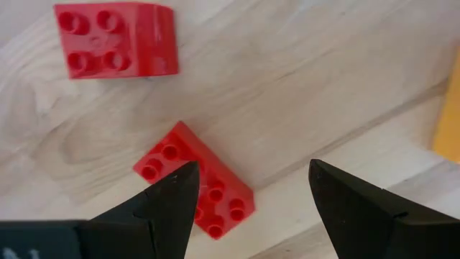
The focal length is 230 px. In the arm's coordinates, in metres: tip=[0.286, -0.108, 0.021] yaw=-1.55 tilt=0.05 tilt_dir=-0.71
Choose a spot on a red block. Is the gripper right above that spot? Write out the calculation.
Red block: pixel (208, 171)
Where the gripper would land: (247, 147)
Offset right in the picture: about -0.021 m
Offset up in the picture: about -0.007 m
Picture right, in the arm's axes = (cos(yaw), sin(yaw)) = (cos(-1.55), sin(-1.55)) = (0.021, -1.000)
Picture up, in the arm's axes = (-sin(yaw), cos(yaw)) = (1.000, 0.021)
Move = offset right * picture right + offset up * picture up = -0.021 * (0.021, -1.000) + (-0.007) * (1.000, 0.021) = (-0.007, 0.021) m
New position = tip + move = (0.286, -0.108) + (-0.007, 0.021) = (0.279, -0.087) m
Length of the move = sqrt((-0.007)^2 + 0.021^2) = 0.022 m
Lined up (within 0.02 m)? 0.022 >= 0.02, so no
